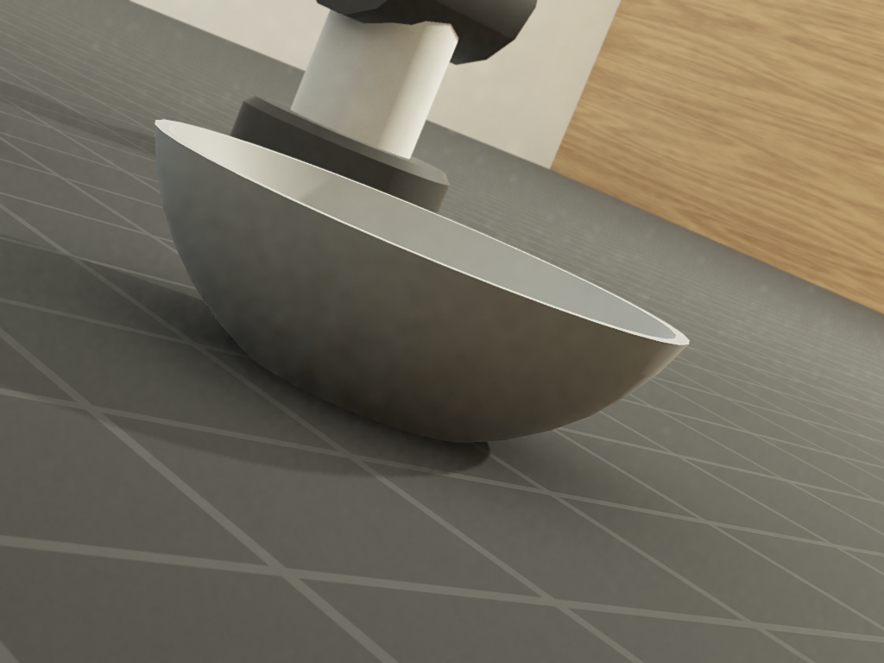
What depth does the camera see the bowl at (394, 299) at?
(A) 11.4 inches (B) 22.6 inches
A
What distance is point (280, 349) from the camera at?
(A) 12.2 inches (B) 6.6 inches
A
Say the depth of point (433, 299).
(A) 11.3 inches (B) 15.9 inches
A
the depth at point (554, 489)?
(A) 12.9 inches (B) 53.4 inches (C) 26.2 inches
A
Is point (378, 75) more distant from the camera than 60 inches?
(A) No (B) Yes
A
